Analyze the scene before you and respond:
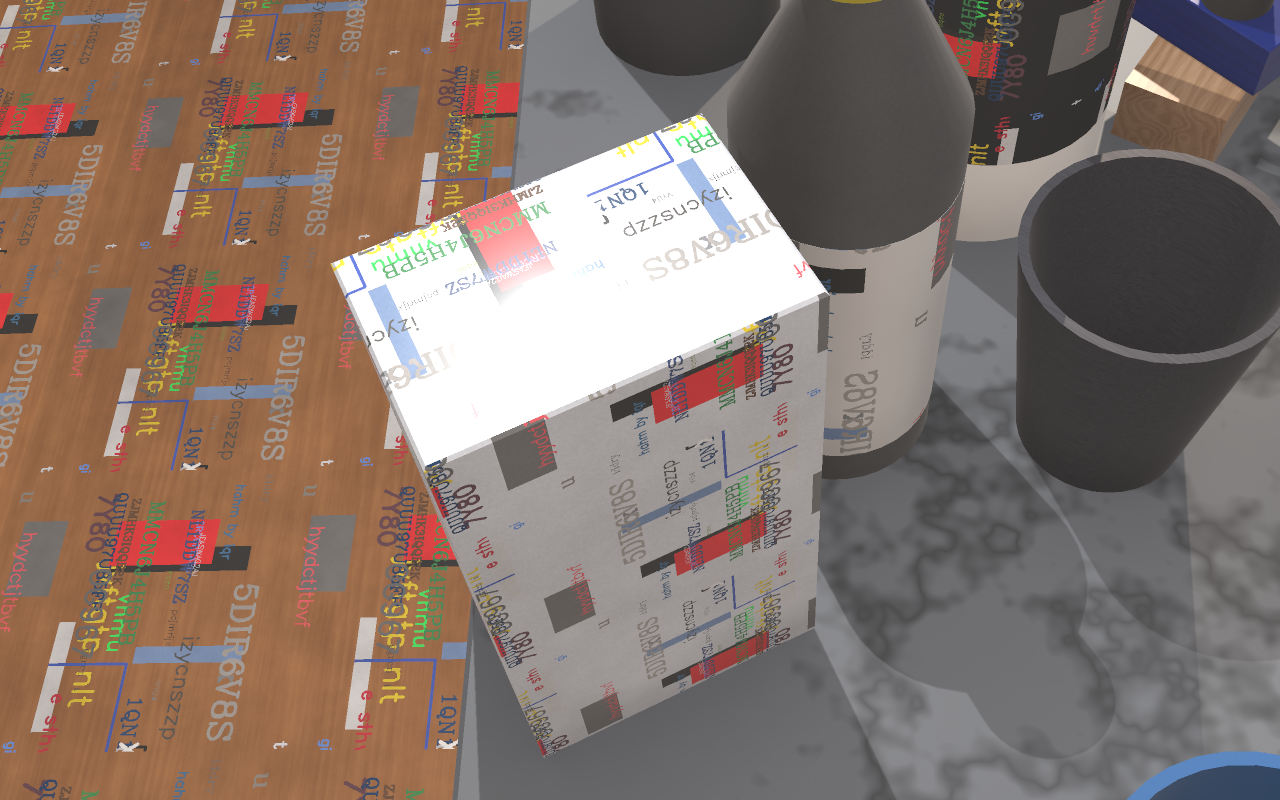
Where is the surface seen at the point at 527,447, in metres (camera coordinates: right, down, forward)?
(-0.023, 0.010, 0.287)

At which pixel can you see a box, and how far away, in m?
(612, 420), 0.293 m

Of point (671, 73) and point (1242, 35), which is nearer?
point (1242, 35)

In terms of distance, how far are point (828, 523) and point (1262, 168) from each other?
0.216 metres

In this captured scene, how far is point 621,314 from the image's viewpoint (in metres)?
0.293

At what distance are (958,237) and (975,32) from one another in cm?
9.6

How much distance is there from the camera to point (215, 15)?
158.4 centimetres

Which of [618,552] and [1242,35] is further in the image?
[1242,35]

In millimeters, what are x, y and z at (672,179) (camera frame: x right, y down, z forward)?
(7, -49, 312)

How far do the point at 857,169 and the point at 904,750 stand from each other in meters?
0.172

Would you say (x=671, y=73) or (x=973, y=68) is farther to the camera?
(x=671, y=73)

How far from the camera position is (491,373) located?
288mm

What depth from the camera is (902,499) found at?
1.490ft

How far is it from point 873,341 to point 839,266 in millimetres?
37

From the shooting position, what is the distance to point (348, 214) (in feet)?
4.609

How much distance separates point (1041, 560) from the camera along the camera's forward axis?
17.26 inches

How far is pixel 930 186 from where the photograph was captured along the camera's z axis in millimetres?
350

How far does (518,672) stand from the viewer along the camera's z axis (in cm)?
36.5
